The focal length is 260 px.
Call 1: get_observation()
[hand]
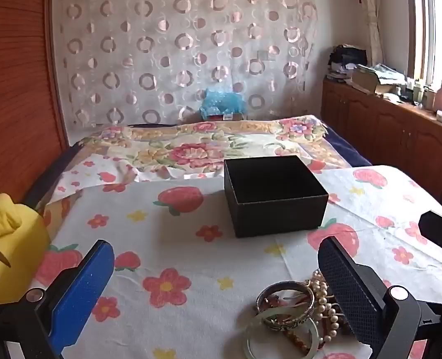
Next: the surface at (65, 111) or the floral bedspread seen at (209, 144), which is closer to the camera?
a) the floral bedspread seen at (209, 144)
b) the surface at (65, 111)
a) the floral bedspread seen at (209, 144)
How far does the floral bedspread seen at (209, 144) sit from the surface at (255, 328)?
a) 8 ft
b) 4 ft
b) 4 ft
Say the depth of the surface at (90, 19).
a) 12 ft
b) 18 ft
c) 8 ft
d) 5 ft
d) 5 ft
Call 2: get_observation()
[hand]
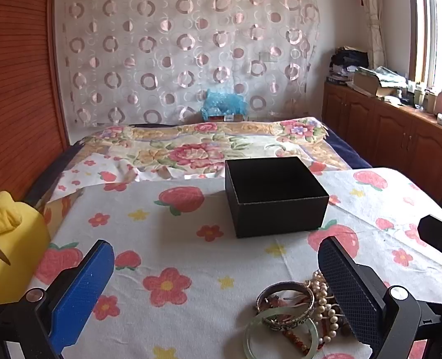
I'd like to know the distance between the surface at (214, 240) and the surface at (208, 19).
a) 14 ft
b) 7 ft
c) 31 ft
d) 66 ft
b) 7 ft
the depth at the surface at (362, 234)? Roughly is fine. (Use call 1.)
1 ft.
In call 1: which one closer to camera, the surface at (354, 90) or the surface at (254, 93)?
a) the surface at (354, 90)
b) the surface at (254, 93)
a) the surface at (354, 90)
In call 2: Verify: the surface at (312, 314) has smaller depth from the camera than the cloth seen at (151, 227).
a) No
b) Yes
b) Yes
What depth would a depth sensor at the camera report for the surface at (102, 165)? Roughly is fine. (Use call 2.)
3 ft.
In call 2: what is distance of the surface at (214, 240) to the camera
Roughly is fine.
1 ft.
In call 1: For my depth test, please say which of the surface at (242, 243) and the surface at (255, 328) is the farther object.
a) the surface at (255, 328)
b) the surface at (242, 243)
b) the surface at (242, 243)
